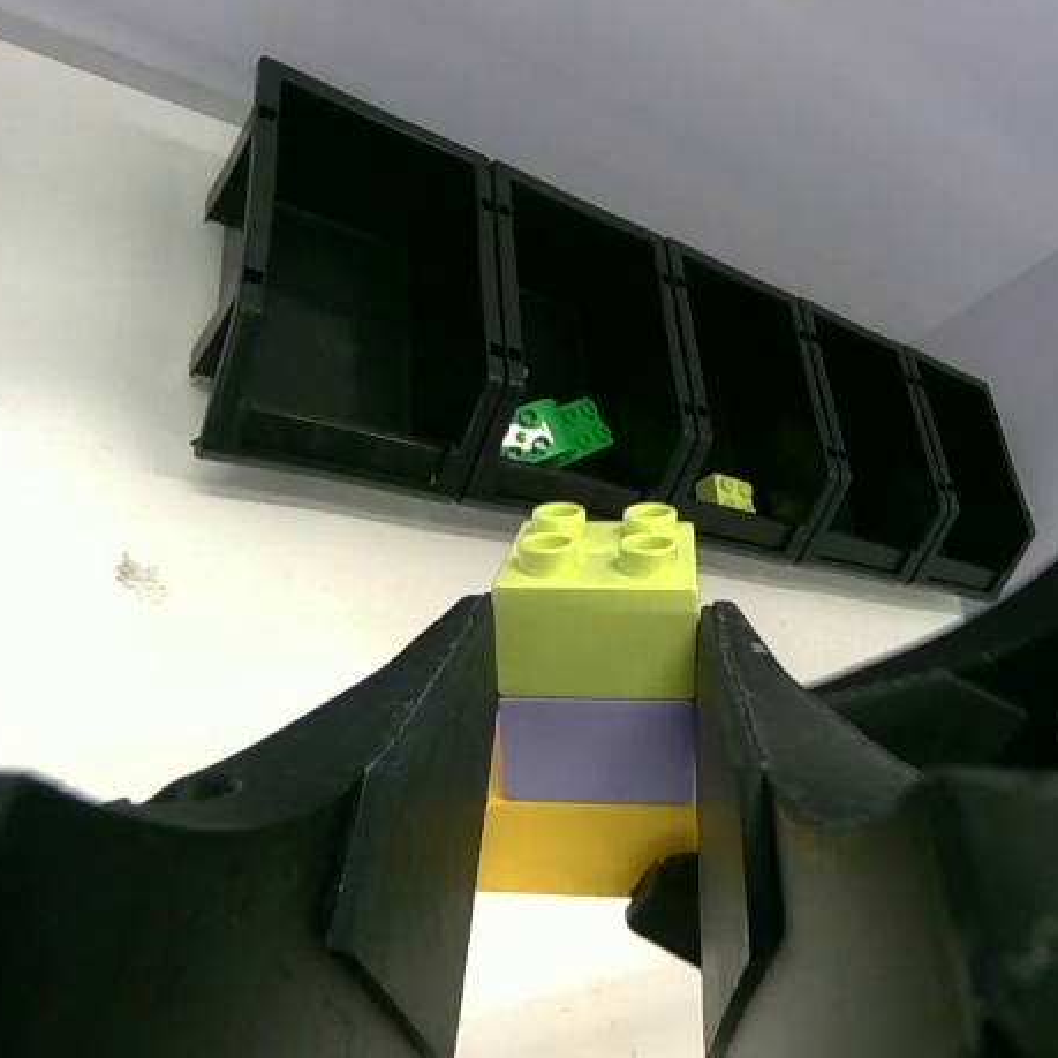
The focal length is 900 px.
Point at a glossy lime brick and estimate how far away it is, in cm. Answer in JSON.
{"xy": [595, 598], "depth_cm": 13.4}
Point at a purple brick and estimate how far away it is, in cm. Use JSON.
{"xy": [611, 752], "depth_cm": 14.1}
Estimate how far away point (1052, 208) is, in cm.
71.6
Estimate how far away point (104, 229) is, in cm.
40.6
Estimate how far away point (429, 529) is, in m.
0.452
